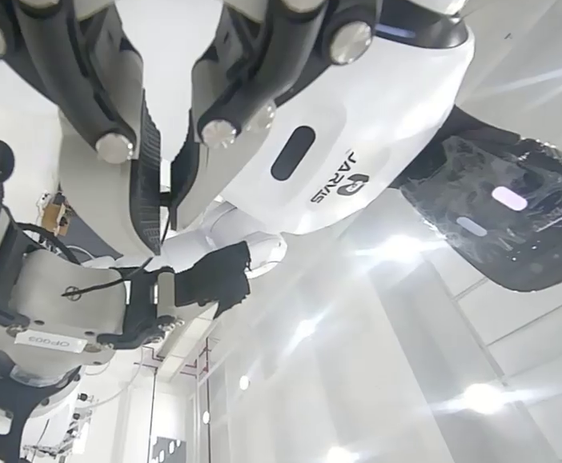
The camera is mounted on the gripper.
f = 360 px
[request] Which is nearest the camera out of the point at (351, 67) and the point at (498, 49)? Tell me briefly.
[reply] The point at (351, 67).
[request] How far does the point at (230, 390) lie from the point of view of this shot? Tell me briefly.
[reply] 22.3 ft, roughly.
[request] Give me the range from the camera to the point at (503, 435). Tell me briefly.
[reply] Close to 14.2 ft.
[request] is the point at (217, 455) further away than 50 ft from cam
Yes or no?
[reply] no
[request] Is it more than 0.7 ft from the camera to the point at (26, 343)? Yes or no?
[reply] no
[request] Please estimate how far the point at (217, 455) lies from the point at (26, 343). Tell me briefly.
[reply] Estimated: 25.5 ft.
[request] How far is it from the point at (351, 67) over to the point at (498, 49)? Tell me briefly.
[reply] Around 17.2 ft, point to point.
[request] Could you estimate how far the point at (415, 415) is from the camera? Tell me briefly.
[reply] It's about 15.3 ft away.
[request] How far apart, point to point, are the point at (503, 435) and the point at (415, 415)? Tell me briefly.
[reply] roughly 2.4 ft
